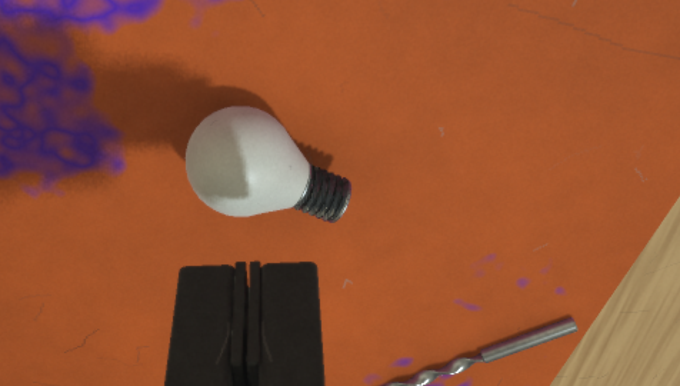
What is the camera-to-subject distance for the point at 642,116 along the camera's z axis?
0.23 meters

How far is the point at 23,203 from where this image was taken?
0.758ft

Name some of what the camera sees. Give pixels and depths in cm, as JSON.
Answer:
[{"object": "bulb", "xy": [259, 169], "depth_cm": 19.8}]

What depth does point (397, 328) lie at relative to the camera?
28.2cm

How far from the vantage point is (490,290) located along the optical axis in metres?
0.27

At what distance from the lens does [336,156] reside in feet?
0.76

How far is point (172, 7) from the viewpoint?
198 millimetres

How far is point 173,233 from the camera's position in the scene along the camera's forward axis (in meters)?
0.24

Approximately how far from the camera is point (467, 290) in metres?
0.27
